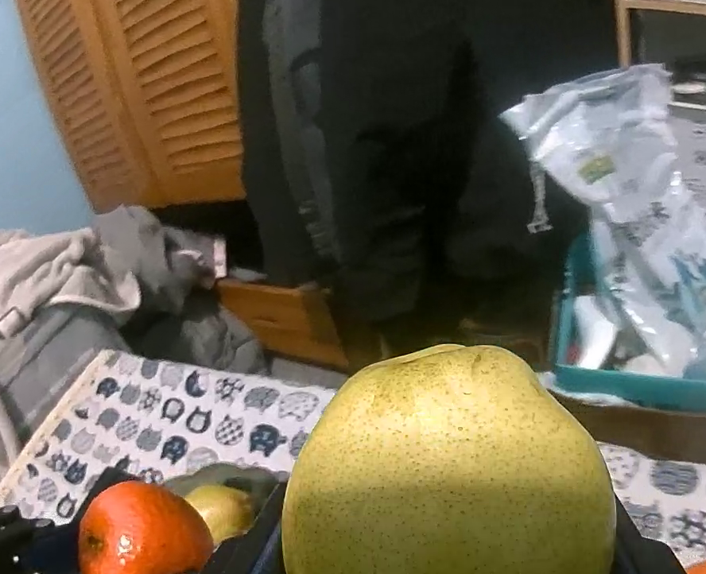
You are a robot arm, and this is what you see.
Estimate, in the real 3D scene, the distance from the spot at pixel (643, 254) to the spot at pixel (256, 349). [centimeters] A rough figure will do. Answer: Roughly 86 centimeters.
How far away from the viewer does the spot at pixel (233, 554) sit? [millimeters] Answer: Roughly 83 millimeters.
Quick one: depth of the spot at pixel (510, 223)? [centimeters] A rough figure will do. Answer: Roughly 60 centimeters.
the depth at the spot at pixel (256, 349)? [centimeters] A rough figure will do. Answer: Roughly 111 centimeters.
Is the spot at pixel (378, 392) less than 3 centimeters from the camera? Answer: No.
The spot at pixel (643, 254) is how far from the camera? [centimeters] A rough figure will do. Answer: Roughly 45 centimeters.
